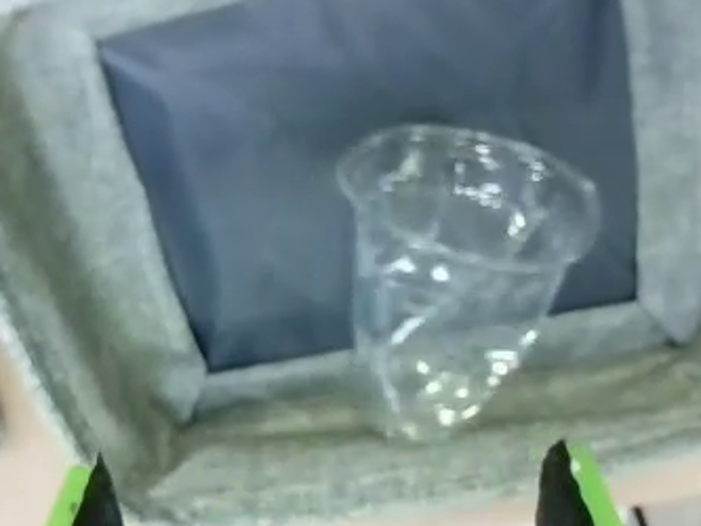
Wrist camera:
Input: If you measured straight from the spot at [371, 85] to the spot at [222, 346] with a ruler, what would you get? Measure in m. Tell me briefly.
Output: ~0.136 m
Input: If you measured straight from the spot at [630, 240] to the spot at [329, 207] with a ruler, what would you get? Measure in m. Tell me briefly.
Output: ~0.133 m
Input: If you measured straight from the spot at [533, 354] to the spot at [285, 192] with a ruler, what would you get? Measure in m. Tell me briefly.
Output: ~0.134 m
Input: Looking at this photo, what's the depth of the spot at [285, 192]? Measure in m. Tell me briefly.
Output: The spot at [285, 192] sits about 0.312 m away.
